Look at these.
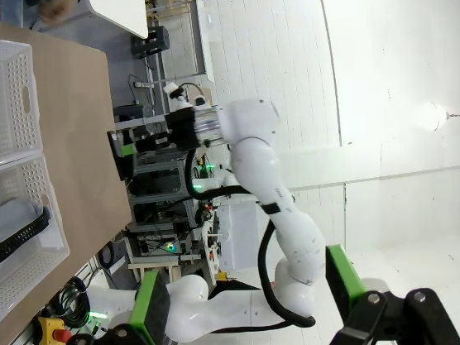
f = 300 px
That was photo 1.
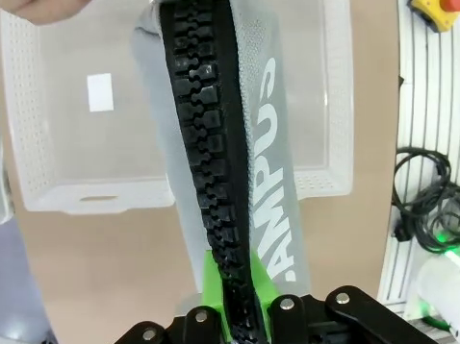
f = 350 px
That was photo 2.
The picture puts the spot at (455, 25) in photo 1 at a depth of 2.96 m.
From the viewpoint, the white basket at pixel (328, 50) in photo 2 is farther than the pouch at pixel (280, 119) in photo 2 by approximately 0.27 m.
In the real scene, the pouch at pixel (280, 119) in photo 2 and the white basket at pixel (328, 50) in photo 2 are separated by 0.31 m, point to point.
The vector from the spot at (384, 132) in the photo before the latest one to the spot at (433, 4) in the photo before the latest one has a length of 2.05 m.
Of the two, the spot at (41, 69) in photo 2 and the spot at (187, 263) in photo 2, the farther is the spot at (187, 263) in photo 2.
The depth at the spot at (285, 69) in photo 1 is 3.60 m.
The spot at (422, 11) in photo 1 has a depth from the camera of 3.04 m.
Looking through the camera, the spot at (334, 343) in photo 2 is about 0.10 m away.
